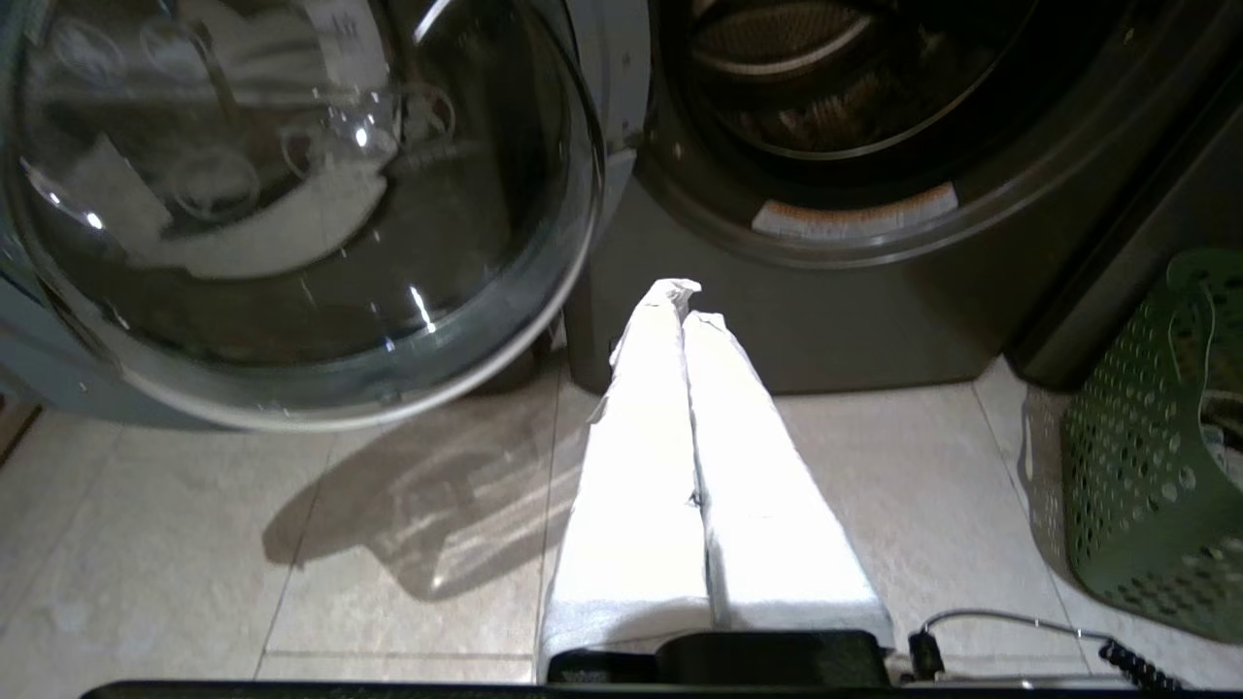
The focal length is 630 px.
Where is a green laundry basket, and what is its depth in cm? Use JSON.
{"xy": [1154, 493], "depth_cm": 67.2}
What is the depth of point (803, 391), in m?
1.005
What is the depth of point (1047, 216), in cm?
74.9
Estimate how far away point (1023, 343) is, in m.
1.003
